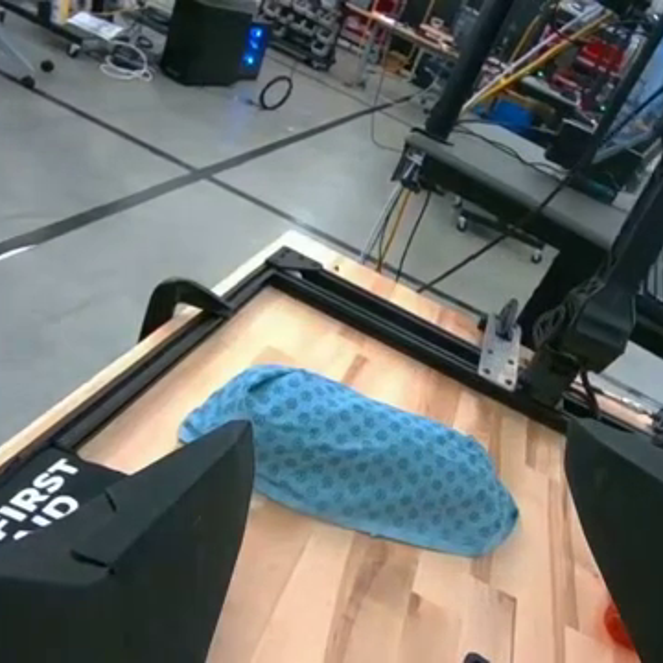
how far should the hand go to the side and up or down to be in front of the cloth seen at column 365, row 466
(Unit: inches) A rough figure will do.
0 in left, 8 in down
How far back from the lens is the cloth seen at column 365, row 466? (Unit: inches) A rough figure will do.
19 in
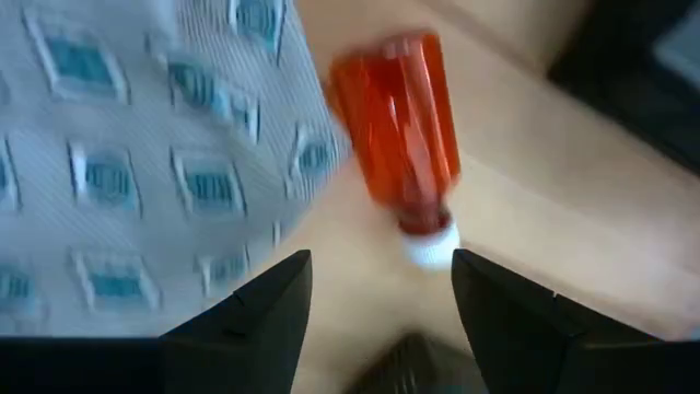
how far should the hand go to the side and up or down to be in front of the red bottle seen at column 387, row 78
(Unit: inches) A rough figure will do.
0 in right, 2 in up
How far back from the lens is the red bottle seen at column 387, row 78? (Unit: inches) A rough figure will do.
5 in
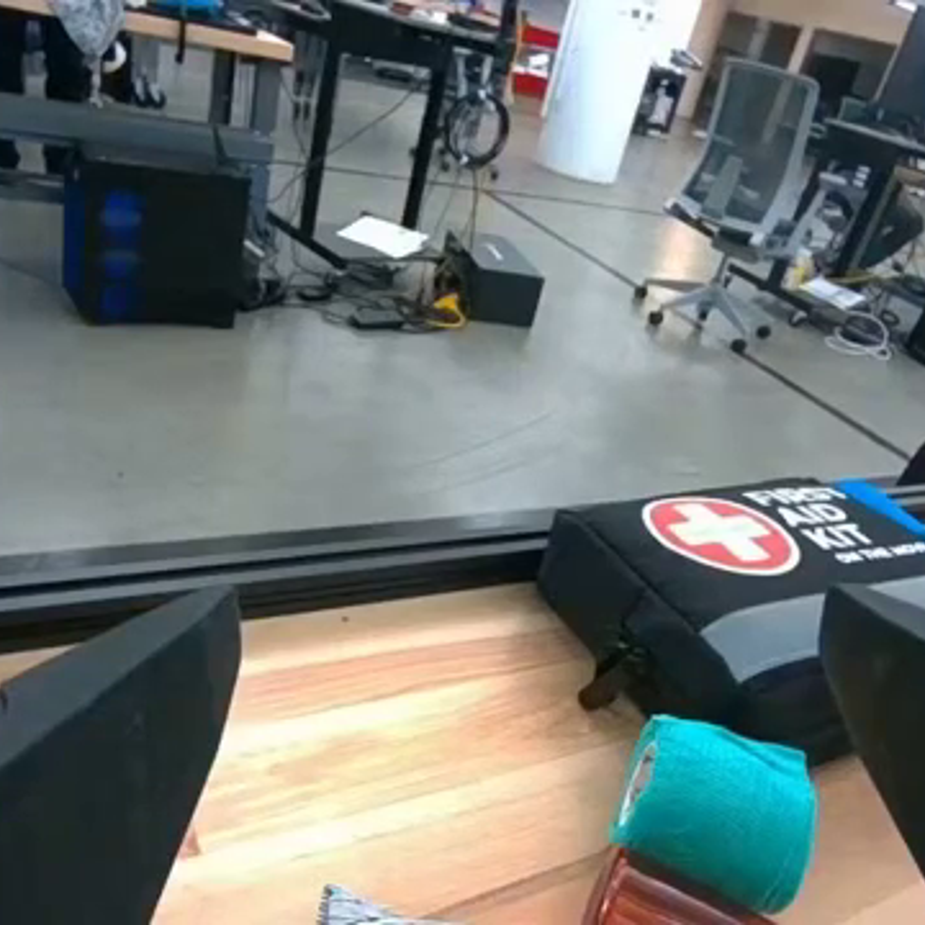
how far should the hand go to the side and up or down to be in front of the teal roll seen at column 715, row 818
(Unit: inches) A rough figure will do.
3 in right, 5 in down
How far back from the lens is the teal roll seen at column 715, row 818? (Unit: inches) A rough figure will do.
10 in
